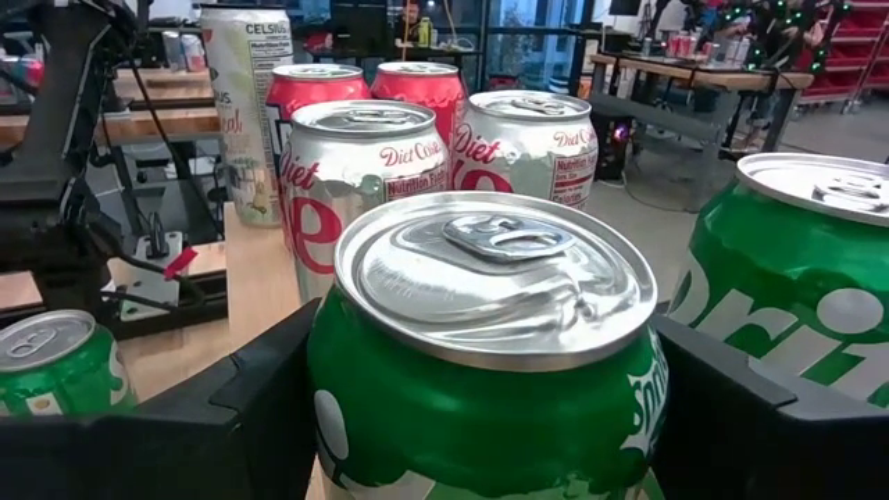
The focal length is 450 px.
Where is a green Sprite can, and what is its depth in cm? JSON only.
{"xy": [489, 365], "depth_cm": 5.9}
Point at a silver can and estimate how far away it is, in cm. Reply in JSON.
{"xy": [525, 145], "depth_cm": 18.3}
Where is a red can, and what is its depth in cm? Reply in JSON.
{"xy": [307, 84], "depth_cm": 25.8}
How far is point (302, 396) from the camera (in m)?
0.080
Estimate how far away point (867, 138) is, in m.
3.793
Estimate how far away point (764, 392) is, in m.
0.063
